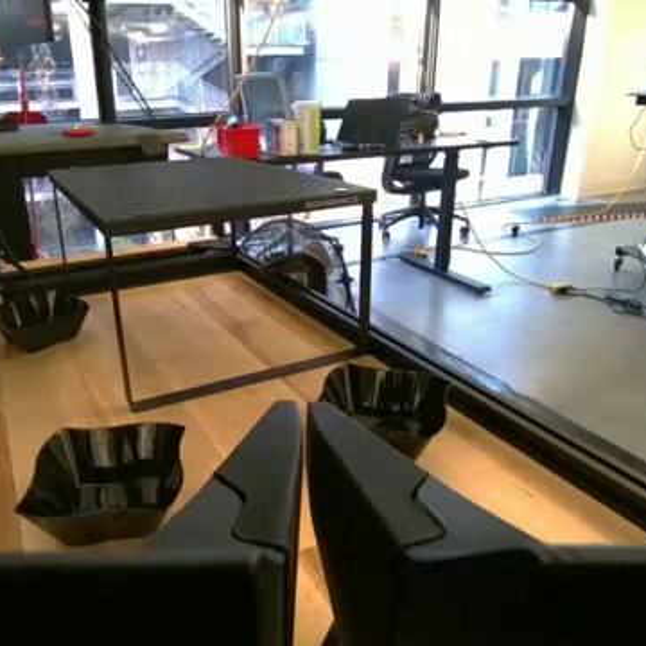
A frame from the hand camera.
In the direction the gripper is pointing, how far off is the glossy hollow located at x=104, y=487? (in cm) Roughly 20.4 cm.
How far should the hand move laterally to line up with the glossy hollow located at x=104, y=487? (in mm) 102 mm to the left or so.
